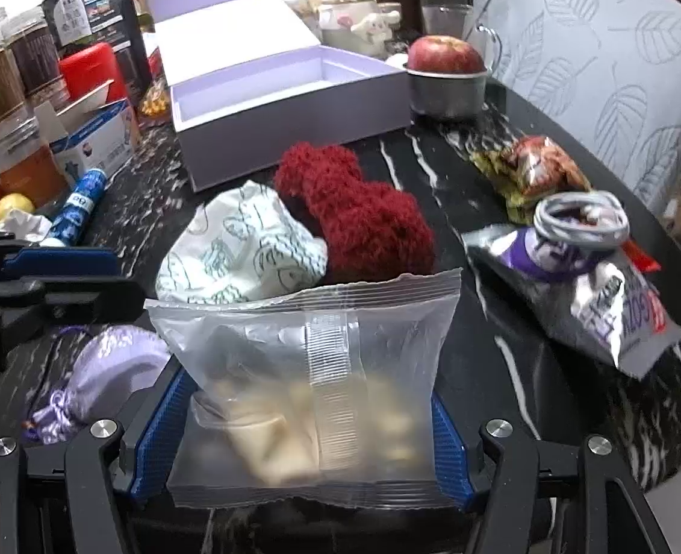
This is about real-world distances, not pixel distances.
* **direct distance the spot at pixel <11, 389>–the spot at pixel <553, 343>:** 0.313 m.
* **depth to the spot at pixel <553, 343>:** 0.159 m.
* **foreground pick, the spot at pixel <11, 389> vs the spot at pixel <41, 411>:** The spot at pixel <41, 411>.
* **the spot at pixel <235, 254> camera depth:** 0.159 m.
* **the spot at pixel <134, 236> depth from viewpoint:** 0.261 m.
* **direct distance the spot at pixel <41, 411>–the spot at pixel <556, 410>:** 0.228 m.
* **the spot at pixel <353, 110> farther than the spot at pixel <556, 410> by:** 0.175 m.
